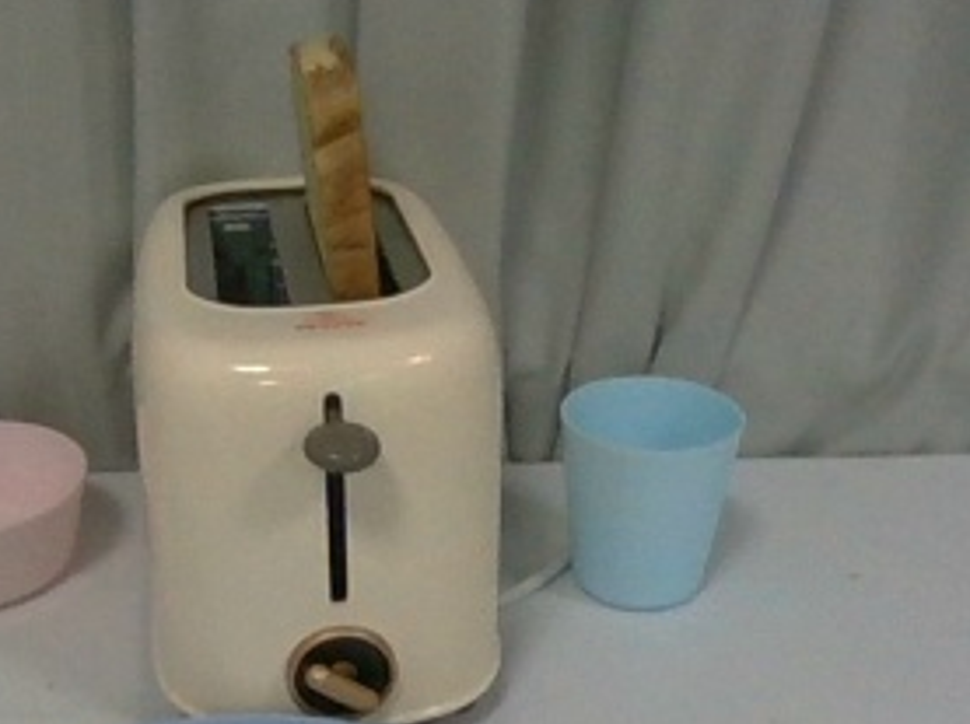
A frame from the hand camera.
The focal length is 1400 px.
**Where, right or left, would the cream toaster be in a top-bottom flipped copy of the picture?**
Left.

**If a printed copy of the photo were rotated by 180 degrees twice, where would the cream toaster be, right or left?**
Left.

